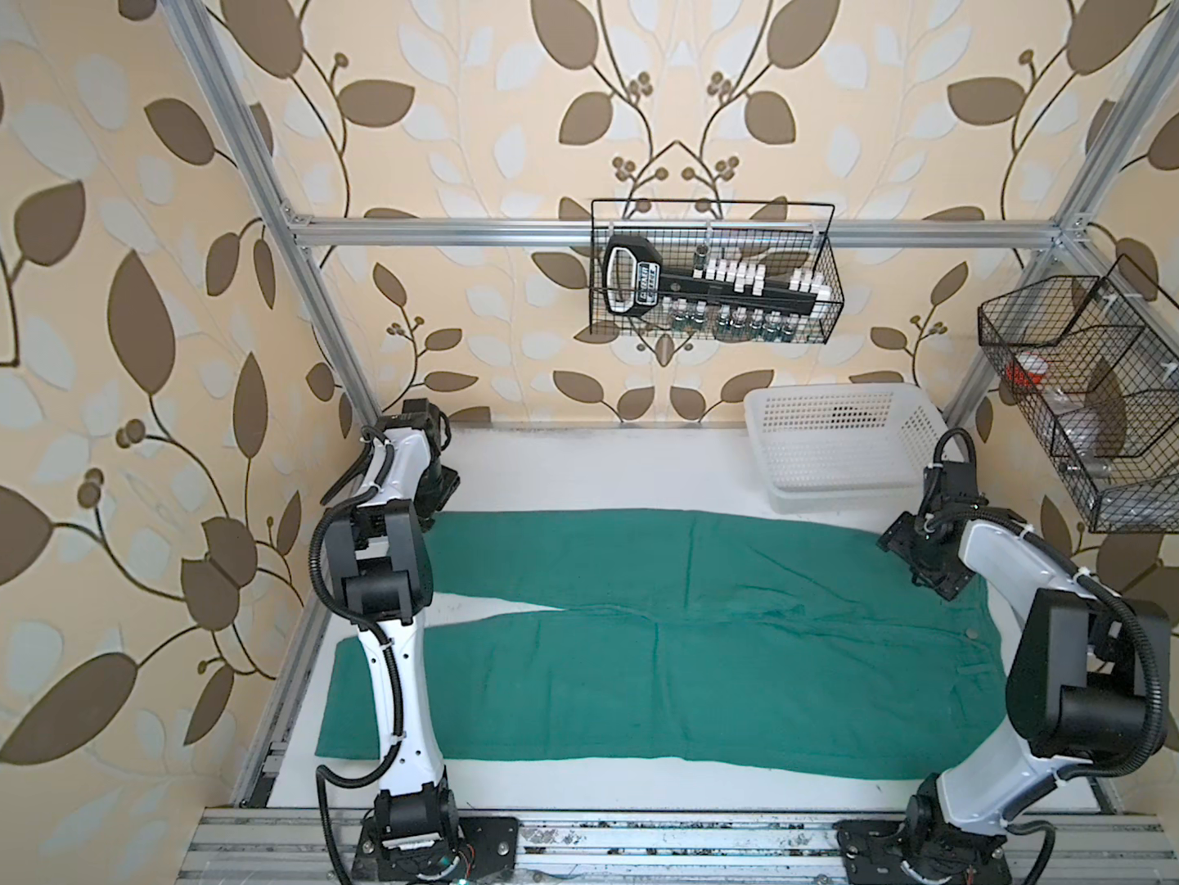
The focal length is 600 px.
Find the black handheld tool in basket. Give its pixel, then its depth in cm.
(636, 277), 86.1 cm
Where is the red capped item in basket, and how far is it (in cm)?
(1024, 370), 82.6 cm
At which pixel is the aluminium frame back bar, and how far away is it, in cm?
(559, 232), 91.9 cm
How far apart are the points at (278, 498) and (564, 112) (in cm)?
72.2
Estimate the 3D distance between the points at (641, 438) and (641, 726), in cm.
57.7
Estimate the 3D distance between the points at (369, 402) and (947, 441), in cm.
103.1
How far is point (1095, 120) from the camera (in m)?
0.826
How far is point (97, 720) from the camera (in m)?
0.632
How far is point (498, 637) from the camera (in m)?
0.942
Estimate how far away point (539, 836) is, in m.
0.770
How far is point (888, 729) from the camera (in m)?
0.858
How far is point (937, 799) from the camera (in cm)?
66.2
